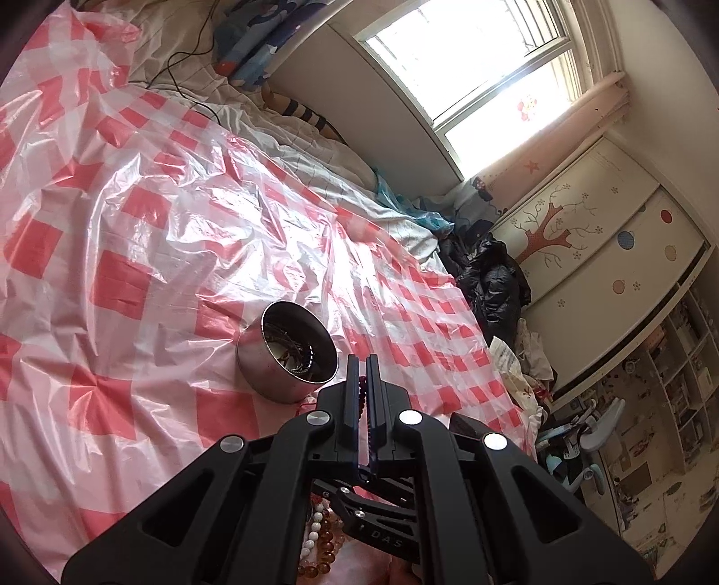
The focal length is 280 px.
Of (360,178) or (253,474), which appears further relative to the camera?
(360,178)

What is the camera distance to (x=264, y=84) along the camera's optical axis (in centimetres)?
69.4

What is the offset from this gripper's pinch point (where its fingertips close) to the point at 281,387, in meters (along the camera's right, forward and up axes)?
(-0.070, 0.108, -0.052)

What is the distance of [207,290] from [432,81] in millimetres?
1521

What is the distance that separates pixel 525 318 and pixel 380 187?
1.21m

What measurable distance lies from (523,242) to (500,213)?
0.42 m

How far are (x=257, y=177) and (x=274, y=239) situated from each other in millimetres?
172

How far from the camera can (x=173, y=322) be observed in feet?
0.68

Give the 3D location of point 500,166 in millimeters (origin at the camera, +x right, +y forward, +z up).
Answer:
(780, 1253, 689)

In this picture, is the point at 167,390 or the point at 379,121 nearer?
the point at 167,390

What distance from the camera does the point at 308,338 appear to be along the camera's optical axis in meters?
0.31

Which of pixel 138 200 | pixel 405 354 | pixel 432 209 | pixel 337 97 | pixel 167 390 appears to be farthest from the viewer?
pixel 432 209

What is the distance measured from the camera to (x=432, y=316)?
793mm

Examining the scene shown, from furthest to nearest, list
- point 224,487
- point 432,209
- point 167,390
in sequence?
point 432,209, point 167,390, point 224,487

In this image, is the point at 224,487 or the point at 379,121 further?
the point at 379,121

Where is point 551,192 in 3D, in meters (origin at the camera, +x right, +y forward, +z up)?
(1.416, 1.558, 0.731)

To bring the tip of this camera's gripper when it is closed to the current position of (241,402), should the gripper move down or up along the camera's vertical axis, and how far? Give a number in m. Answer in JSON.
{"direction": "down", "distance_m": 0.062}

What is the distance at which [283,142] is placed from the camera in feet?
2.30

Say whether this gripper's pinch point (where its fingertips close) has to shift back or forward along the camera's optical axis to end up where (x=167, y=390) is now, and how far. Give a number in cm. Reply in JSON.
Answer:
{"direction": "forward", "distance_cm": 3.9}

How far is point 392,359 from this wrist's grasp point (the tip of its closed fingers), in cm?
33.6

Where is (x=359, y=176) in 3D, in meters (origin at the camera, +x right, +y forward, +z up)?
(0.008, 1.033, 0.464)

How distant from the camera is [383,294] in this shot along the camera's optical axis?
0.62 m

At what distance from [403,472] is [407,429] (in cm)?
1.3

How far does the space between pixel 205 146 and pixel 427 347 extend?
622 millimetres

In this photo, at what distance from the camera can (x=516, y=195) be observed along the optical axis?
4.433 feet

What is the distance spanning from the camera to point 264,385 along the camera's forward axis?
9.42 inches

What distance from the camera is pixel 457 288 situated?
986mm
